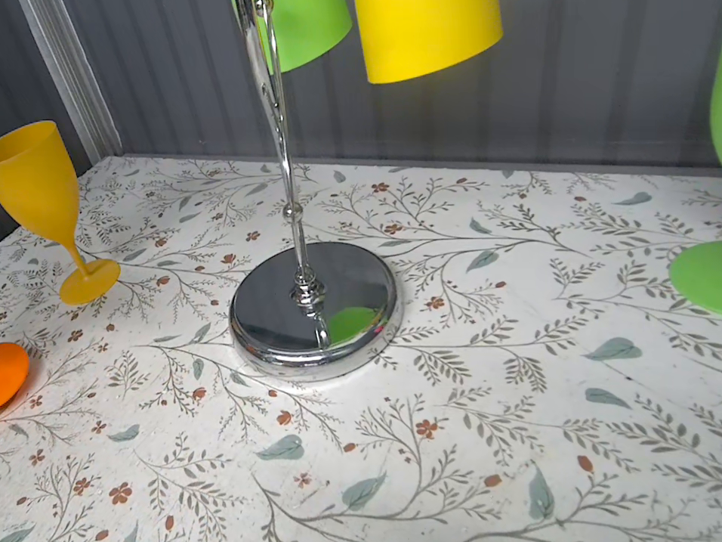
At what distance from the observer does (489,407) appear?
364 millimetres

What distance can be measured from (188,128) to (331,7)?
45.1 cm

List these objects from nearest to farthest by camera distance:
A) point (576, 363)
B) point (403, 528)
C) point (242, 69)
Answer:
point (403, 528) → point (576, 363) → point (242, 69)

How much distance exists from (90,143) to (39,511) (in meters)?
0.65

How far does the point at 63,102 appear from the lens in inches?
29.49

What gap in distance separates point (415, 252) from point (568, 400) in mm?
177

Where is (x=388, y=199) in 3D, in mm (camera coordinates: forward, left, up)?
(563, -22, 69)

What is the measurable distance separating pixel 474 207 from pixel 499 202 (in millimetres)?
22

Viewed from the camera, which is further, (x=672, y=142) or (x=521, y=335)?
(x=672, y=142)

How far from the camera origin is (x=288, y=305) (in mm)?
426

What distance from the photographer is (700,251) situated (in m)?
0.45

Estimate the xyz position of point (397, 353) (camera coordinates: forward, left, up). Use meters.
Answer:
(0.405, -0.023, -0.059)

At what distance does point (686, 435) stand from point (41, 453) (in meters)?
0.43

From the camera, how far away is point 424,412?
36.5 centimetres

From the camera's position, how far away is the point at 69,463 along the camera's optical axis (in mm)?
350

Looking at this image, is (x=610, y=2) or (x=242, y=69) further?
(x=242, y=69)

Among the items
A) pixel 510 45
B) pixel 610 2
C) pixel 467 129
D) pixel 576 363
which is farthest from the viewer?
pixel 467 129

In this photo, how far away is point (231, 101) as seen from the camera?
2.288 ft

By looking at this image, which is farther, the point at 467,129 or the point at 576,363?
the point at 467,129

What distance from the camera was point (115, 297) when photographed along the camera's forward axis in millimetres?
500

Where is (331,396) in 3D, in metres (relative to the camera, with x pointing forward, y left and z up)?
(0.381, 0.025, -0.087)

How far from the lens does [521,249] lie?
1.567 feet

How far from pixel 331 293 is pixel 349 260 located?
0.142 feet
